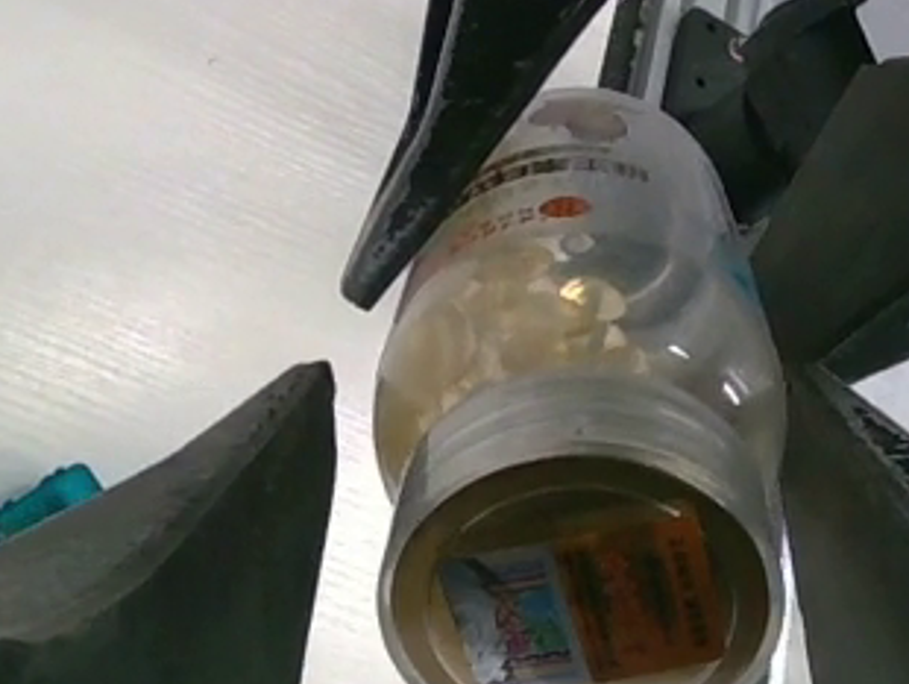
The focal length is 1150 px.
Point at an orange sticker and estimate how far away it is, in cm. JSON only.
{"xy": [649, 609], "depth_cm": 11.4}
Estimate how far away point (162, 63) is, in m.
0.464
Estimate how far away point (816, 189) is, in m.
0.178
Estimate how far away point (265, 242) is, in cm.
46.2
